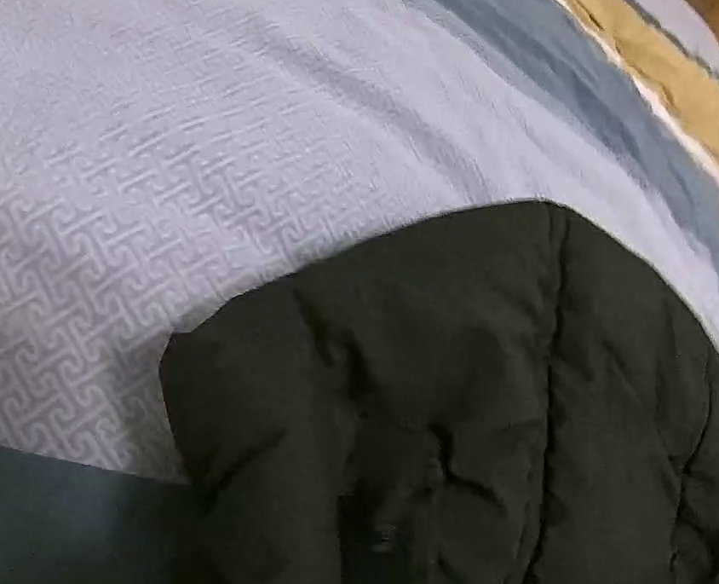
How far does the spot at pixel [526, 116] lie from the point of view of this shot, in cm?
It's about 32.4 cm away.
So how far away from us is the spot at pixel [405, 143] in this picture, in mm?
It's about 231 mm away.
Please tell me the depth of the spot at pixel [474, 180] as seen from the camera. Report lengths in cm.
It's about 25.0 cm away.
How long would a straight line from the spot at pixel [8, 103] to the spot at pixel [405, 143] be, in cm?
I get 16.3 cm.
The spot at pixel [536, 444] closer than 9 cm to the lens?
no
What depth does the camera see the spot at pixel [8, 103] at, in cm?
Maybe 13.3 cm.
